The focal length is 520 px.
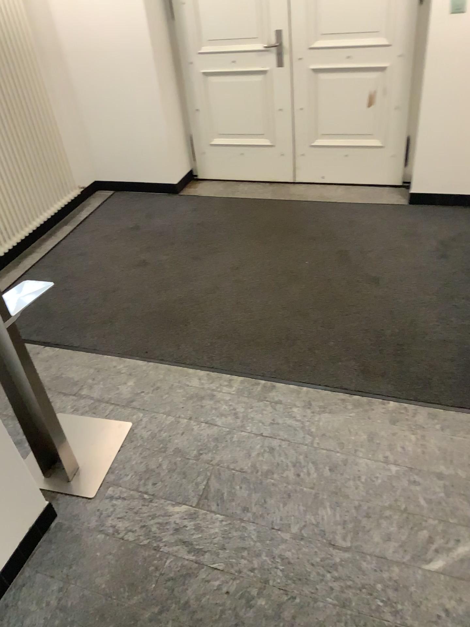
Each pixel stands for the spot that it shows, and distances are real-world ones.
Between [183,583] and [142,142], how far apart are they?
11.3ft

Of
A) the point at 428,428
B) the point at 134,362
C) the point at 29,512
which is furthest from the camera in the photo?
the point at 134,362

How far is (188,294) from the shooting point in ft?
10.6

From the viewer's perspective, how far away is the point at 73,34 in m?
3.92

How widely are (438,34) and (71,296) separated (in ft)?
9.24

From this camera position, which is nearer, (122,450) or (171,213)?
(122,450)

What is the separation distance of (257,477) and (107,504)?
61 cm

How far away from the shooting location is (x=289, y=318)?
294 centimetres

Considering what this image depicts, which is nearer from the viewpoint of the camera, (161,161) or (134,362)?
(134,362)

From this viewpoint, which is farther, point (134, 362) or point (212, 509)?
point (134, 362)

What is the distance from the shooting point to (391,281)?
311 centimetres

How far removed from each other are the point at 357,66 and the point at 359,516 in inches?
121

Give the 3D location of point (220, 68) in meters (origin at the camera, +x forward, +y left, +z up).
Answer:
(4.00, 0.10, 1.83)

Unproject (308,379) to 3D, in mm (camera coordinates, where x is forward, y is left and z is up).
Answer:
(2545, -365, -357)

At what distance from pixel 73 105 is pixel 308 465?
11.2 feet

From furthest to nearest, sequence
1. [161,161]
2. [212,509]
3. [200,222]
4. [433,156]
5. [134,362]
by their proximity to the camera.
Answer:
[161,161] > [200,222] > [433,156] > [134,362] > [212,509]

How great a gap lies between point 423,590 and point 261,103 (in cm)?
349

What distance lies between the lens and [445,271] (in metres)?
3.13

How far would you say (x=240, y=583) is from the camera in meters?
1.79

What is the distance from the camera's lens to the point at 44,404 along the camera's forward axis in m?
2.12

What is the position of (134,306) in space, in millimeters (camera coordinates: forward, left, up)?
(3186, 608, 4)

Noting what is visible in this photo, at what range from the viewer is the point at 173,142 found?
4340 mm

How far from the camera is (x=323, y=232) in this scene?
145 inches
